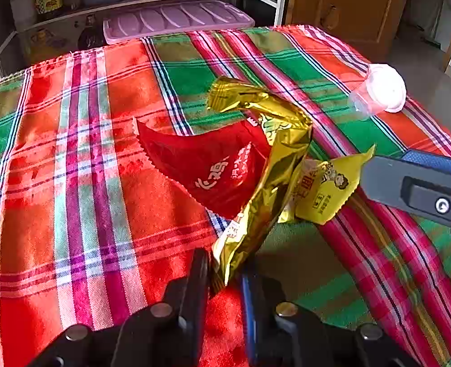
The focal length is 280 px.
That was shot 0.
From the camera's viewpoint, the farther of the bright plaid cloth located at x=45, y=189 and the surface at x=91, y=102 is the surface at x=91, y=102.
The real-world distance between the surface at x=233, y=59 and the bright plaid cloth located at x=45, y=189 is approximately 20.3 centimeters.
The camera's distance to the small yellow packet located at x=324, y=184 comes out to 11.9 centimeters.
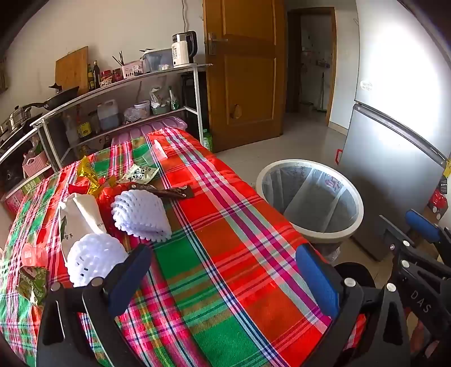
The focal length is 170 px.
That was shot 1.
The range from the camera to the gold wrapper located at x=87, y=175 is 21.2 centimeters.
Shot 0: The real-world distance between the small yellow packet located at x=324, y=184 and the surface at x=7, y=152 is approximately 21.3 centimeters.
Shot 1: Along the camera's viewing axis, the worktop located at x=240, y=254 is 17.6 centimeters out.
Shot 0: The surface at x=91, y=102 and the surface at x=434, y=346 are 27.8 centimeters apart.
